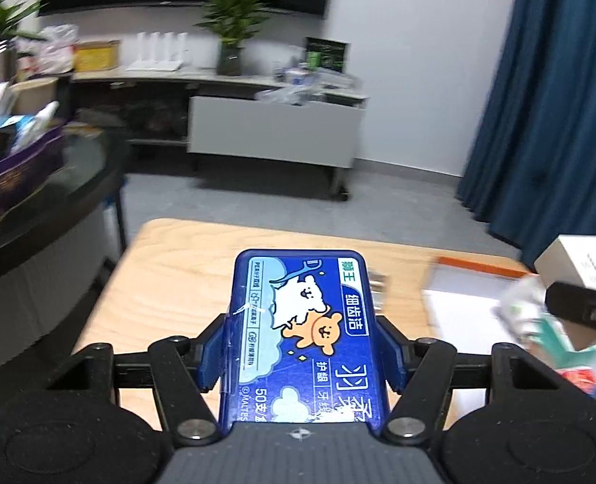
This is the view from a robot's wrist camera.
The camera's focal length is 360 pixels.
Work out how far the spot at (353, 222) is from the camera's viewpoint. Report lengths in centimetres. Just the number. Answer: 138.4
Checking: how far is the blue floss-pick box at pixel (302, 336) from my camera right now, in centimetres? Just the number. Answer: 12.8
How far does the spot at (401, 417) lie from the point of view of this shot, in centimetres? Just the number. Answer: 6.4
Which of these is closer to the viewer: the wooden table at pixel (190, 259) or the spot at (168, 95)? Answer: wooden table at pixel (190, 259)
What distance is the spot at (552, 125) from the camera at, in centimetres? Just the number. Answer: 115.4
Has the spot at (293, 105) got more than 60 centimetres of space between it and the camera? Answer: Yes.
